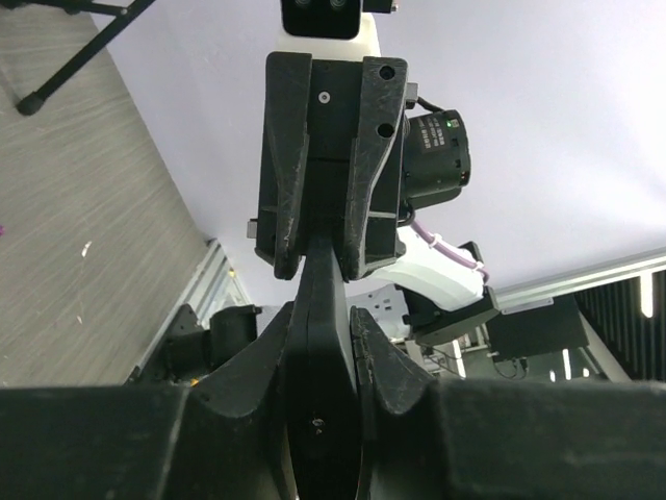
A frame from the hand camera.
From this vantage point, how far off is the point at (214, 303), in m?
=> Along the camera's viewing axis, the point at (214, 303) is 0.812 metres out.
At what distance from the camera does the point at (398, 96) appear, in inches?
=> Looking through the camera, the point at (398, 96) is about 8.2 inches away.
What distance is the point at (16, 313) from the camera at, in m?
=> The distance between the lens and the point at (16, 313) is 0.423 metres.
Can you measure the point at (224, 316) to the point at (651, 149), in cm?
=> The Euclidean distance from the point at (224, 316) to the point at (651, 149) measures 77.6 centimetres.
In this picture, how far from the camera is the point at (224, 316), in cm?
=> The camera sees the point at (224, 316) at a depth of 59.1 centimetres.
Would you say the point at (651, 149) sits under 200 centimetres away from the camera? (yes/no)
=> yes
